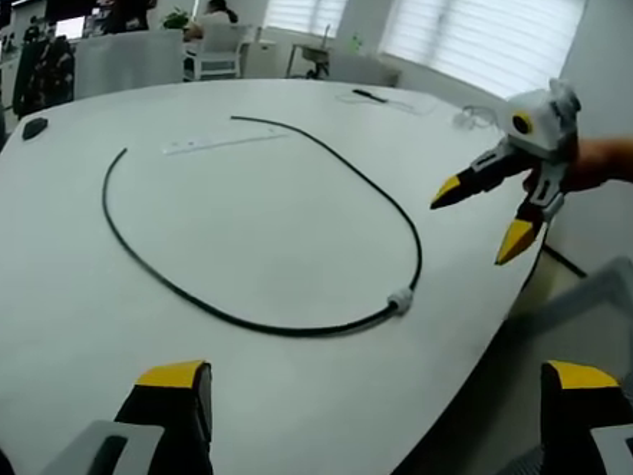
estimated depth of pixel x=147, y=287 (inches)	11.1
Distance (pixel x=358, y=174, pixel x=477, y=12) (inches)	95.3
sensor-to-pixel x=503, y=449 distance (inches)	7.2
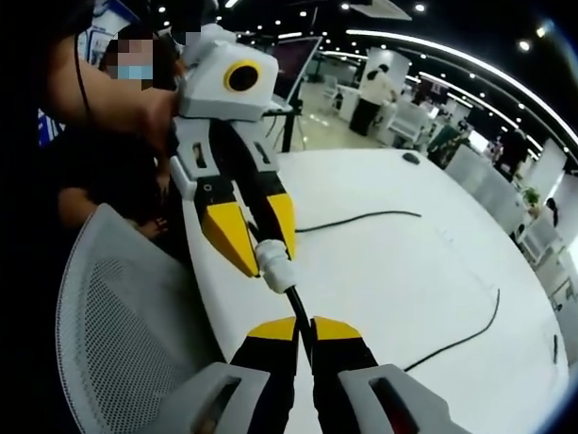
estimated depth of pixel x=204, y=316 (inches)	10.0
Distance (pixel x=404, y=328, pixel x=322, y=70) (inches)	245.8
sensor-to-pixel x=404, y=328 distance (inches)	9.8
